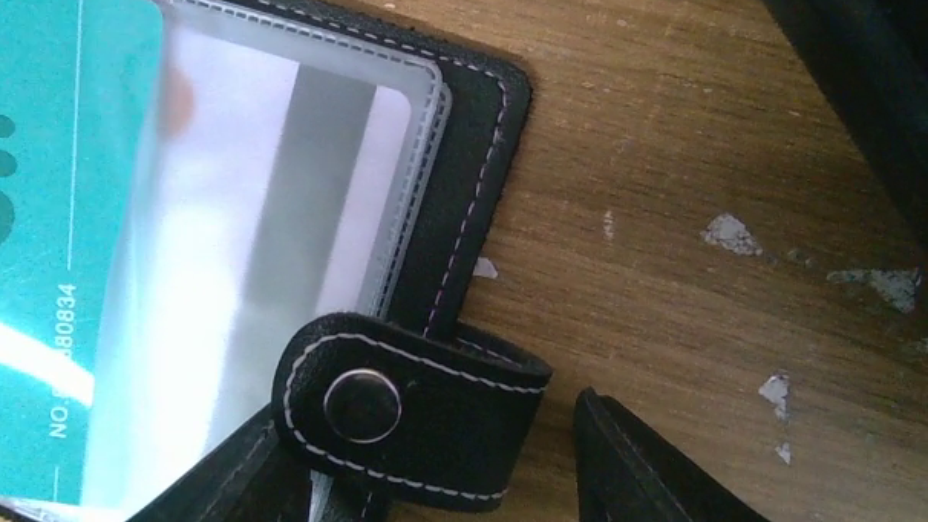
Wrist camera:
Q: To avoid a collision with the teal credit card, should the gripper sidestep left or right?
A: Right.
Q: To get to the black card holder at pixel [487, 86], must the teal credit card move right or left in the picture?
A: Right.
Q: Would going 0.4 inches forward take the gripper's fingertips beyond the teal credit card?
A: No.
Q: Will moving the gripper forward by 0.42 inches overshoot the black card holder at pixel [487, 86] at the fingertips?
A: No.
